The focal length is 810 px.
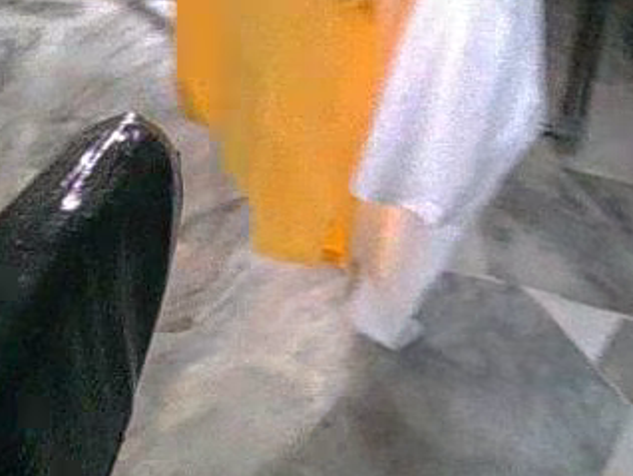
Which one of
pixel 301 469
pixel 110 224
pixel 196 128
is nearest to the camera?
pixel 110 224

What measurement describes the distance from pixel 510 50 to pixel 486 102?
0.049m

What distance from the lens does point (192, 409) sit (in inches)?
38.36

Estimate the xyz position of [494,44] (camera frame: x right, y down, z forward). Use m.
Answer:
(0.149, -0.160, 0.648)

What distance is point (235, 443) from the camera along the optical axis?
0.945 meters

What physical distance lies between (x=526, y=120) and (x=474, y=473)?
0.427 meters

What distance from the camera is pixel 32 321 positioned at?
6.4 cm

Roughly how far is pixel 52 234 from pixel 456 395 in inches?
37.94

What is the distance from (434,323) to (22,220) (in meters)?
1.024

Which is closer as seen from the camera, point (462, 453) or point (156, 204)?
point (156, 204)

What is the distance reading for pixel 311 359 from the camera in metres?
1.027

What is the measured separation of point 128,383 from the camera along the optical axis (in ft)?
0.316

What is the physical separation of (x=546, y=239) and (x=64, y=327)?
46.71 inches

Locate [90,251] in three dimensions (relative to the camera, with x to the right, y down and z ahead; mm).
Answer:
(-20, 1, 74)

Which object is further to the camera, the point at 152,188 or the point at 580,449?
the point at 580,449

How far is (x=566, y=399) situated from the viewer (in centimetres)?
99.4

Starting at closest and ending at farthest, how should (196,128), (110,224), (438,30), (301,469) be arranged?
1. (110,224)
2. (438,30)
3. (301,469)
4. (196,128)

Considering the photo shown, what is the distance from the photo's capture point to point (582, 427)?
965 millimetres

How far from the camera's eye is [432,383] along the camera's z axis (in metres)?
1.006

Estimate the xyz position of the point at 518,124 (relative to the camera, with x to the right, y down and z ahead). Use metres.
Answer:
(0.182, -0.102, 0.704)

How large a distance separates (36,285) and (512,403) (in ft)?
3.210

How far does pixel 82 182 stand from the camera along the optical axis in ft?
0.264

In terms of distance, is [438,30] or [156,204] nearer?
[156,204]
